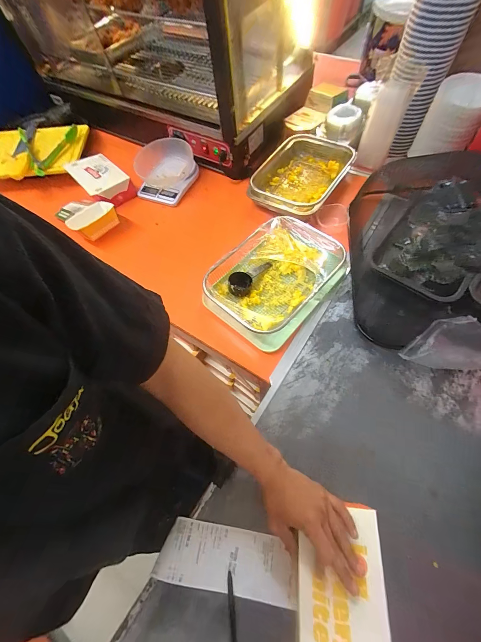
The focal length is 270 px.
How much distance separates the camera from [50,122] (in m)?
0.993

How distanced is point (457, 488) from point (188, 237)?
0.849 m

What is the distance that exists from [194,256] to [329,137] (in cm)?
54.9

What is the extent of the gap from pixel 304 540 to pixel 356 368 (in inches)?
12.05

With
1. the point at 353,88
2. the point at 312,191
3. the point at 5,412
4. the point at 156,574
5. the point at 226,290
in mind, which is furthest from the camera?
the point at 353,88

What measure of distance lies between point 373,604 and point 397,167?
814 mm

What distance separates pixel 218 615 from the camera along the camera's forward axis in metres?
0.390

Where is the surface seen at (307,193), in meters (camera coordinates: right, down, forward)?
(0.200, -0.379, 0.799)

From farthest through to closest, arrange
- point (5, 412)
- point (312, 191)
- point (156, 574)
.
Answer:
point (312, 191)
point (156, 574)
point (5, 412)

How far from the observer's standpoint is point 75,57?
0.932 m

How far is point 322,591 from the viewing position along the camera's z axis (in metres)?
0.347

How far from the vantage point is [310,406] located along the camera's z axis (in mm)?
517

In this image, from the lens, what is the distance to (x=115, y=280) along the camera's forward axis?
28.9 centimetres

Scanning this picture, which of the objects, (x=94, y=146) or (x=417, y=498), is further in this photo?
(x=94, y=146)

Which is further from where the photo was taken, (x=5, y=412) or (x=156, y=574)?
(x=156, y=574)

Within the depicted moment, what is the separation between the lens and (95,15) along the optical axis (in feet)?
2.500

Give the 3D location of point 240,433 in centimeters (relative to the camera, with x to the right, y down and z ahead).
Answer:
(0.1, 15.8, 38.3)

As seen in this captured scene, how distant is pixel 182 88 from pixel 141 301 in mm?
852

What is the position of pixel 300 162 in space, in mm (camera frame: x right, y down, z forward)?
(190, -503, 857)

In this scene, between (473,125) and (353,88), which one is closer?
(473,125)

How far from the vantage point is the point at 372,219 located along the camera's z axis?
28.67 inches

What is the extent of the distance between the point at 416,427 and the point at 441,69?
83.6cm

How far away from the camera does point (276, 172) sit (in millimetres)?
817
